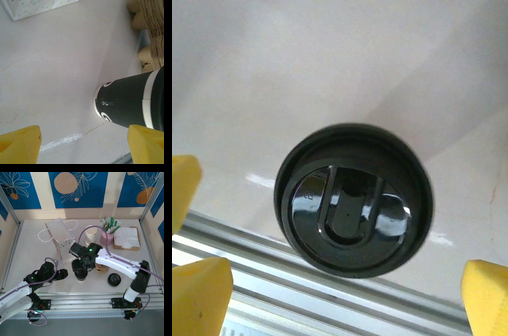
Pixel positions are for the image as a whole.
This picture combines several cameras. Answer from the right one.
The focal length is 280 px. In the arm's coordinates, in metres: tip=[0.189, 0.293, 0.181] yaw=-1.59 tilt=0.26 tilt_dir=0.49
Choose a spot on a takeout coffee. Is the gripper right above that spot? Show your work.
Takeout coffee: at (353, 199)
Going straight down, the gripper lands at: (359, 216)
Error right in the image ~ -0.003 m
Error up in the image ~ 0.009 m
Image right, in the arm's axes = (cos(yaw), sin(yaw)) = (cos(-1.59), sin(-1.59)) = (-0.019, -1.000)
Image up, in the arm's axes = (-sin(yaw), cos(yaw)) = (1.000, -0.019)
Move = error right * image right + error up * image up = -0.003 * (-0.019, -1.000) + 0.009 * (1.000, -0.019) = (0.009, 0.003) m
New position = tip + move = (0.189, 0.293) + (0.009, 0.003) = (0.198, 0.296) m
Length of the move = sqrt(0.009**2 + 0.003**2) = 0.009 m
Lined up (within 0.02 m)? 0.009 < 0.02, so yes
